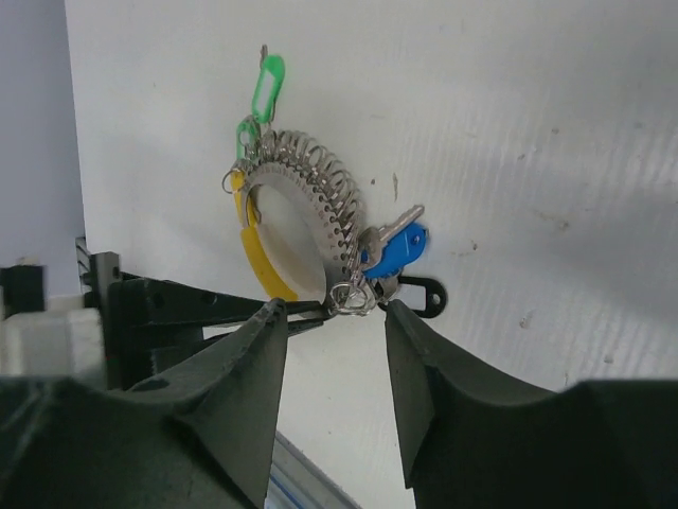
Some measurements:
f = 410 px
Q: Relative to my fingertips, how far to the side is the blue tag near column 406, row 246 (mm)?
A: 37 millimetres right or so.
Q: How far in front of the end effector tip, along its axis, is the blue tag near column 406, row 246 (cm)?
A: Roughly 6.8 centimetres ahead of the tips.
